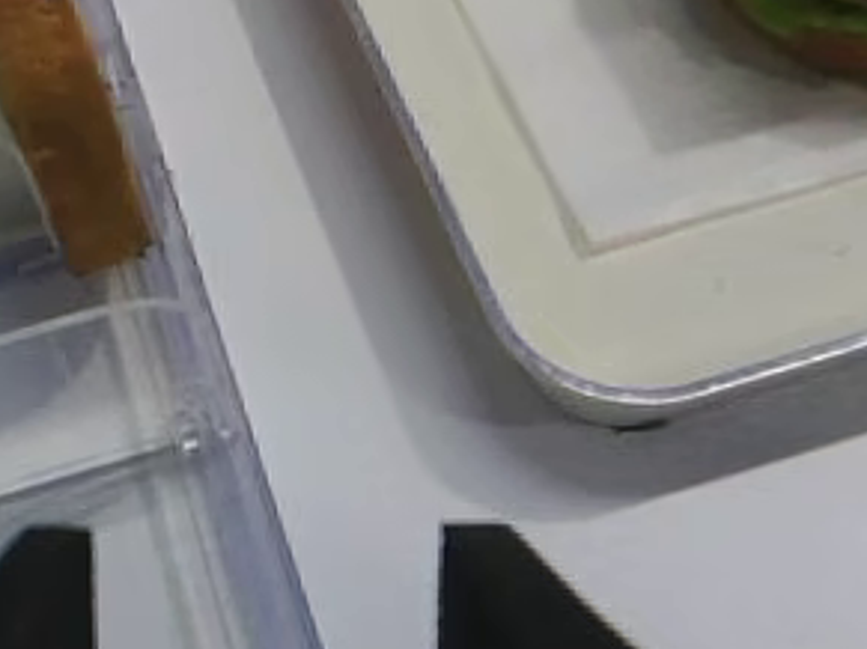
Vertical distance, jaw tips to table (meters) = 0.163
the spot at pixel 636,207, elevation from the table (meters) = 0.000
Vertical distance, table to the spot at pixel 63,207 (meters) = 0.053
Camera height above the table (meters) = 0.279
